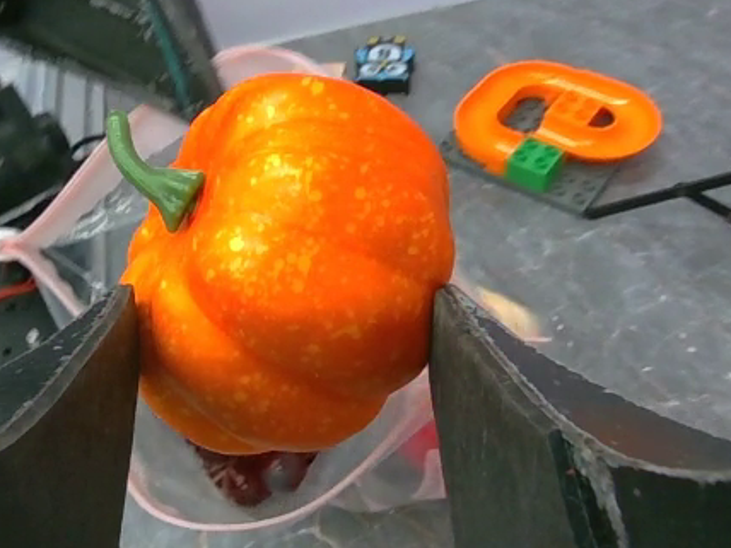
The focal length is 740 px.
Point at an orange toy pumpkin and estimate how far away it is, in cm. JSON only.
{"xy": [291, 255], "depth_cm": 12.8}
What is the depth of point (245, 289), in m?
0.127
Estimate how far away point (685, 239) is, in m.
0.507
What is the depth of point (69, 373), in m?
0.096
